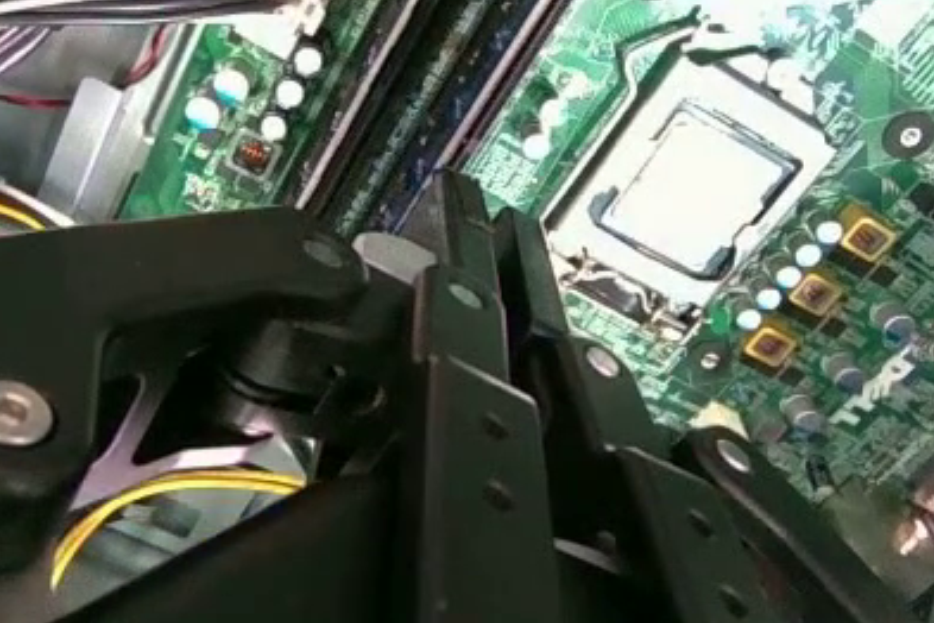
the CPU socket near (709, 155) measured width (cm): 6
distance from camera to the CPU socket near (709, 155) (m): 0.22
